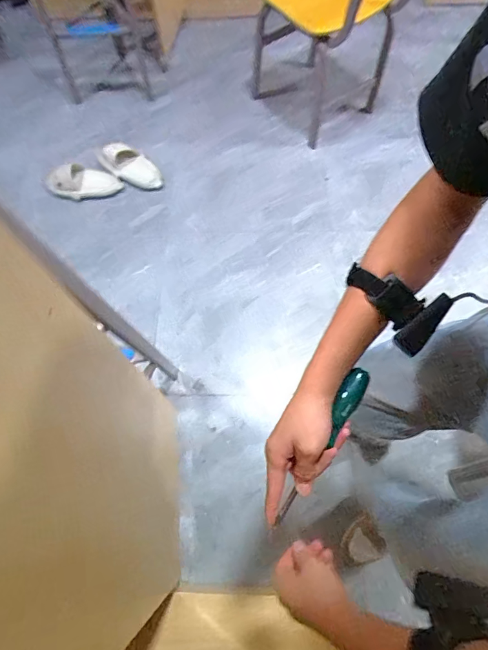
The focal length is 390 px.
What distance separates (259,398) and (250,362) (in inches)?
4.93

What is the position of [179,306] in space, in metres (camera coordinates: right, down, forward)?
(-0.217, -0.062, 1.308)

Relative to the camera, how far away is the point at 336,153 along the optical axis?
151.3cm

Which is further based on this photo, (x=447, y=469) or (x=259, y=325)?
(x=259, y=325)

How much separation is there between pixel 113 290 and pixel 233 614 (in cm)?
97.4

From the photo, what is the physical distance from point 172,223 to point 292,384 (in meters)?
0.73

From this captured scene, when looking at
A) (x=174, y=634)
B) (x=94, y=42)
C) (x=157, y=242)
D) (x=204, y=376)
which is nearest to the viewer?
(x=174, y=634)

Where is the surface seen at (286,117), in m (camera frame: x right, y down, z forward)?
(0.176, -0.848, 1.596)

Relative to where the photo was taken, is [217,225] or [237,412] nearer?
[237,412]

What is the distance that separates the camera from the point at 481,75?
10.76 inches

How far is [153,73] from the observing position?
1751 millimetres

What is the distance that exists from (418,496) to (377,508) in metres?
0.11

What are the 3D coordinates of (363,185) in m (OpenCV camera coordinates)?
(0.442, -0.516, 1.441)

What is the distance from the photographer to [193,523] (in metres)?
1.05

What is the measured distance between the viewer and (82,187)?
145.9 cm

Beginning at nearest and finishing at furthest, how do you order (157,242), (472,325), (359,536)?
(472,325), (359,536), (157,242)

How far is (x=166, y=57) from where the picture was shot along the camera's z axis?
1.72 metres

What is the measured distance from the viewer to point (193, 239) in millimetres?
1416

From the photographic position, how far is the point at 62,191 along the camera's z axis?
4.768 feet

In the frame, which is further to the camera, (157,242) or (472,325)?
(157,242)

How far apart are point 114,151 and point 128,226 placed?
12.18 inches

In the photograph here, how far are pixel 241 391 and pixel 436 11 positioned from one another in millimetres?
1866

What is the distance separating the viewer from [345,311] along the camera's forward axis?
418 mm
